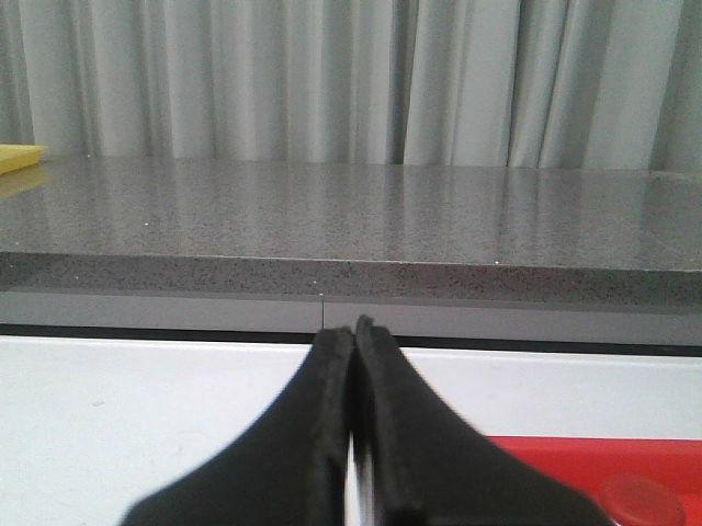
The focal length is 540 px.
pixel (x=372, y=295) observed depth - 557 mm
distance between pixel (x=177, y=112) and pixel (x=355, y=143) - 382 mm
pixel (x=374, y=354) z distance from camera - 108 mm
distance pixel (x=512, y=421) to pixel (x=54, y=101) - 1097 mm
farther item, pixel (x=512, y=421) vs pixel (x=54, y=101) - pixel (x=54, y=101)
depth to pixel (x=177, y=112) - 1129 mm
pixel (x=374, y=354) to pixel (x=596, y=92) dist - 1202 mm
